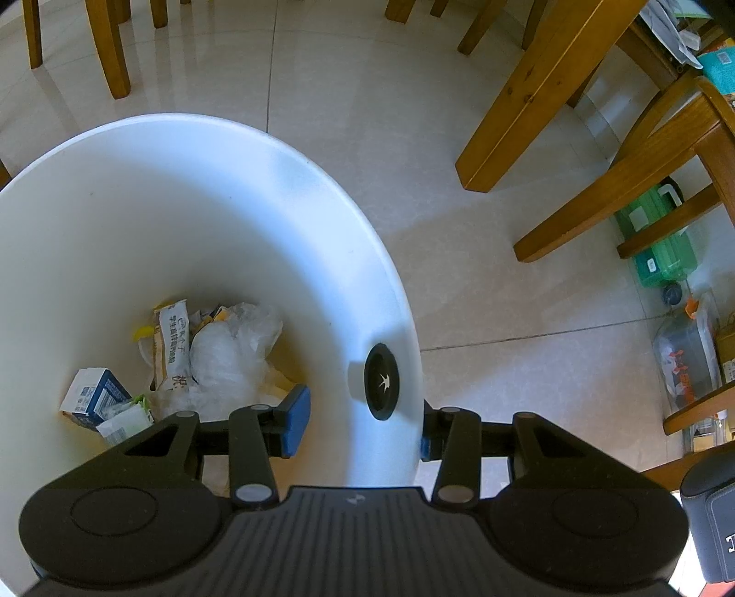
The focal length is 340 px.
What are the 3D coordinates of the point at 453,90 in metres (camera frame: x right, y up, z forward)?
(0.198, 0.501, 0.645)

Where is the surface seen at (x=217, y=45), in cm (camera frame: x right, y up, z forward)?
(-32.7, 58.0, 52.7)

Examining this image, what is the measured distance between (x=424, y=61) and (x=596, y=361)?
2.508 ft

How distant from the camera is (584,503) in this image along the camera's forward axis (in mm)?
47

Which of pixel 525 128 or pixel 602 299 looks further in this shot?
pixel 602 299

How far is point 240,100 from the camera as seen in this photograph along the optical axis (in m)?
0.481

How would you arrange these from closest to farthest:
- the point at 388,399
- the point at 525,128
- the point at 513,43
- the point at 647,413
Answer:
the point at 388,399 → the point at 525,128 → the point at 647,413 → the point at 513,43

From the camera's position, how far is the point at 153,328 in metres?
0.272

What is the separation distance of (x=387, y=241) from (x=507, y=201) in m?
0.260

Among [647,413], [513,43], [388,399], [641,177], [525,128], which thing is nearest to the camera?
[388,399]

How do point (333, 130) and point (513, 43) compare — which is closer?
point (333, 130)

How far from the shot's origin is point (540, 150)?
2.135 ft

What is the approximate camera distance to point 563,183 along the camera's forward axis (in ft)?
2.076

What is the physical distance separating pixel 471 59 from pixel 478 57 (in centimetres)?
4.7

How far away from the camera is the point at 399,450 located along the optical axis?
0.350ft

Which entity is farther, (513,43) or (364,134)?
(513,43)

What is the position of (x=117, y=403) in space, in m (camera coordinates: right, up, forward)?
(-0.188, -0.070, 0.202)

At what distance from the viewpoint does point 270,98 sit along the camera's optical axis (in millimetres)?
499

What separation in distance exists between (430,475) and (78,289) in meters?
0.386

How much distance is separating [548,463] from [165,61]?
2.735 ft

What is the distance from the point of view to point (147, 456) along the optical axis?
2.35 inches

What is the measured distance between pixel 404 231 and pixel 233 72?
18.33 inches

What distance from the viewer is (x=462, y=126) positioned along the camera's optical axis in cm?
59.6
